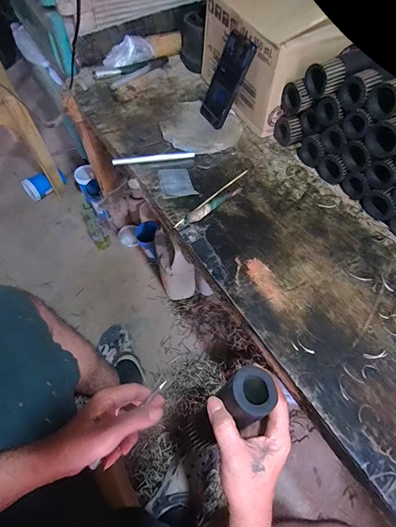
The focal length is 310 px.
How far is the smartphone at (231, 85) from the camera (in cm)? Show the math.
Opposite edges: (245, 37), (208, 122)
Real size across the line of sight: about 18.7 cm
Size in the image = sqrt((245 - 208)^2 + (122 - 37)^2) = 93 px
Distance = focal length * real size / size in the image = 310 * 18.7 / 93 = 62.3 cm
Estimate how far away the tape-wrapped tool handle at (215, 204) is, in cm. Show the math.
Opposite edges: (185, 223), (239, 188)
Real size across the line of sight: about 11.5 cm
Size in the image = sqrt((239 - 185)^2 + (223 - 188)^2) = 64 px
Distance = focal length * real size / size in the image = 310 * 11.5 / 64 = 55.7 cm
